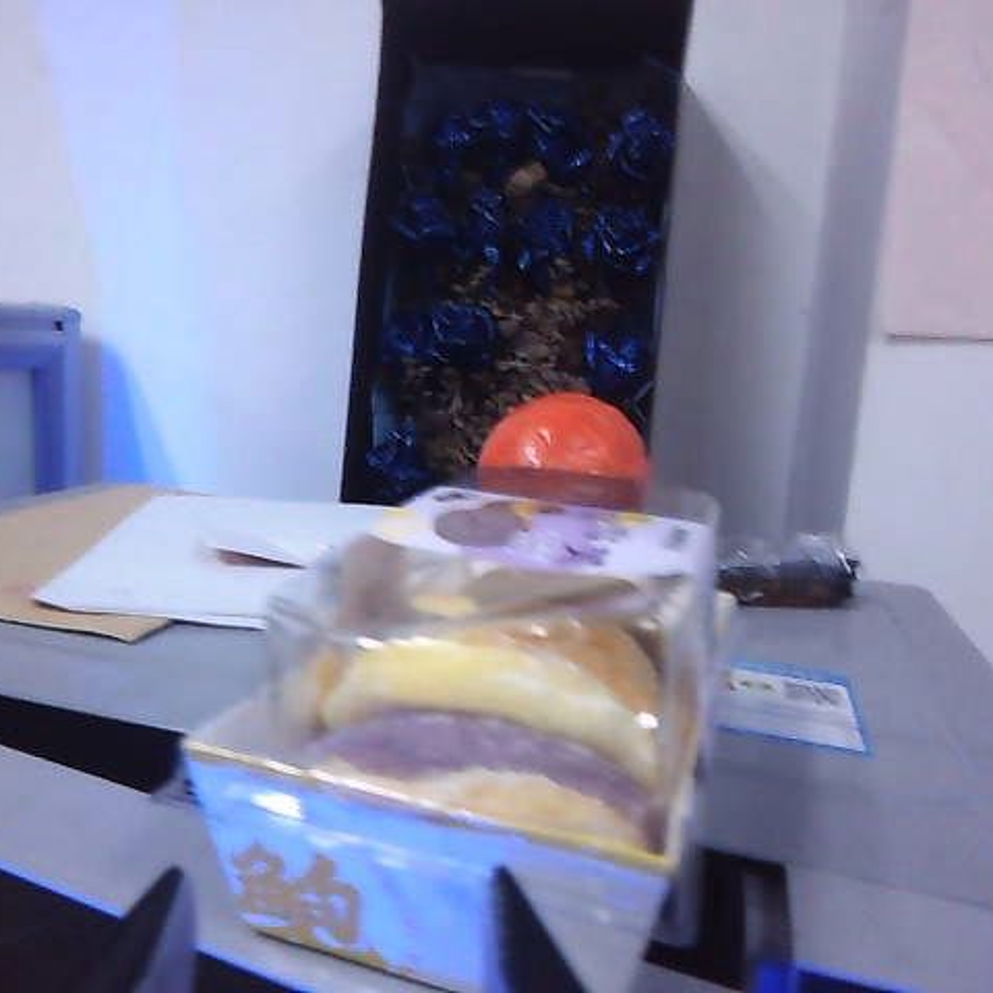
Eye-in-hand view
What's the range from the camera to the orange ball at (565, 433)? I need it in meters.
0.392 m
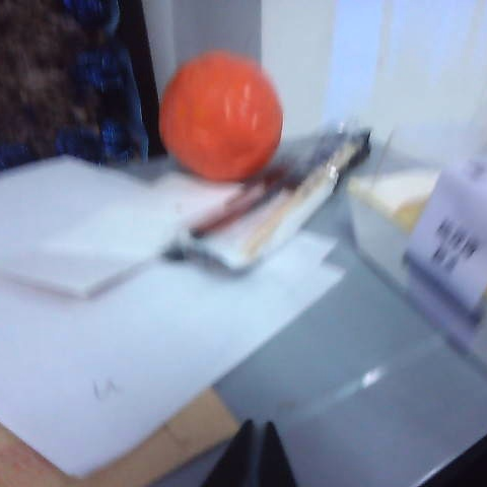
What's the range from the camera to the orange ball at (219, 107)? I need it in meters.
0.264 m
